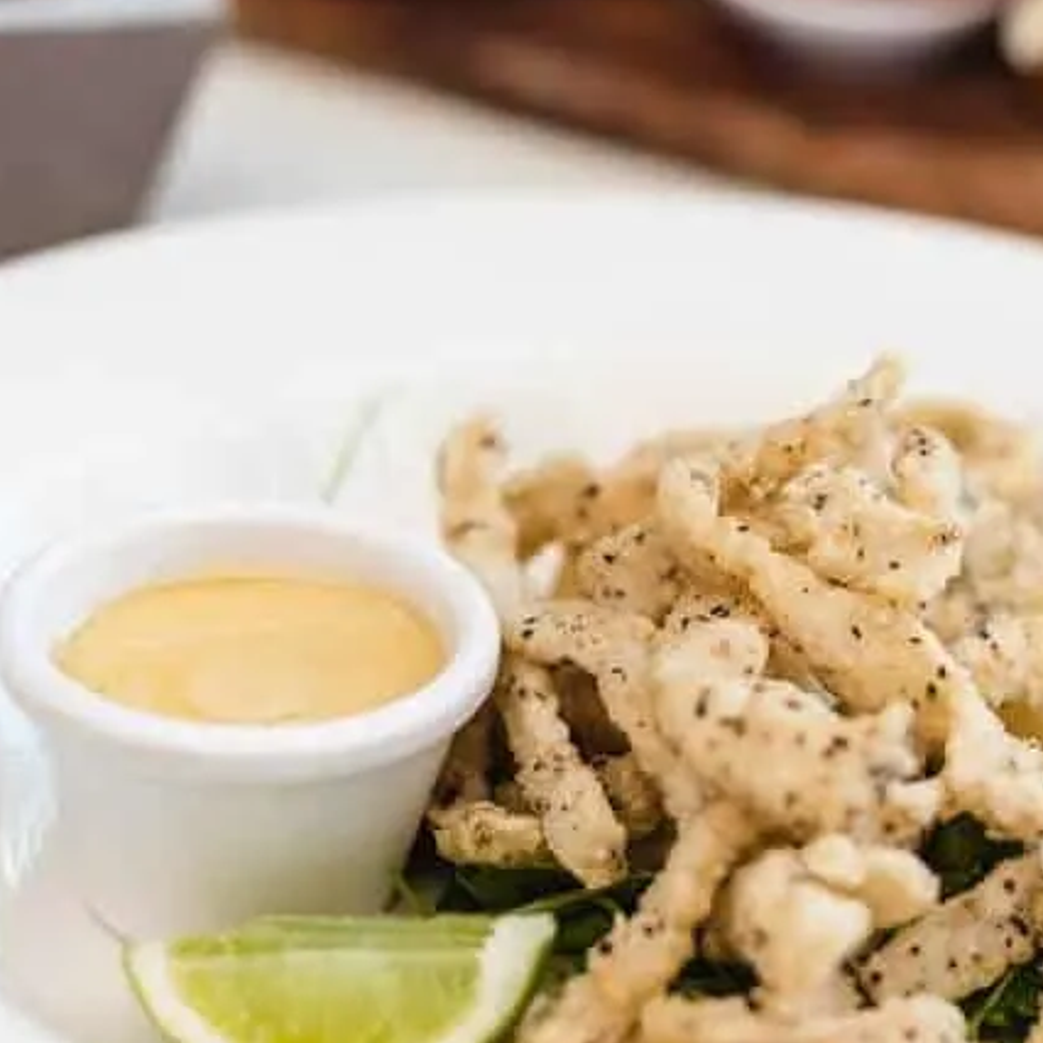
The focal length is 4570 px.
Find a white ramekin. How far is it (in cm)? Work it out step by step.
Location: (236, 782)
Endpoints: (55, 777), (495, 664)
Size in pixels = sqrt((495 - 55)^2 + (777 - 664)^2) = 454 px
Physical size: about 6.3 cm
Distance from the camera = focal length * physical size / size in pixels = 4570 * 6.3 / 454 = 63.4 cm
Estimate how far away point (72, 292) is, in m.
0.745
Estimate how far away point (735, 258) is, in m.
0.796
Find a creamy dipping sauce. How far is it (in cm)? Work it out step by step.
Location: (255, 650)
Endpoints: (55, 654), (446, 650)
Size in pixels = sqrt((446 - 55)^2 + (654 - 650)^2) = 391 px
Physical size: about 5.6 cm
Distance from the camera = focal length * physical size / size in pixels = 4570 * 5.6 / 391 = 65.5 cm
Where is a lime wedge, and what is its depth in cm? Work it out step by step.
Location: (339, 995)
Endpoints: (148, 1009), (534, 980)
Size in pixels = sqrt((534 - 148)^2 + (1009 - 980)^2) = 387 px
Physical size: about 5.1 cm
Distance from the camera = focal length * physical size / size in pixels = 4570 * 5.1 / 387 = 60.2 cm
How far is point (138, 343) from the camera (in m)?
0.740
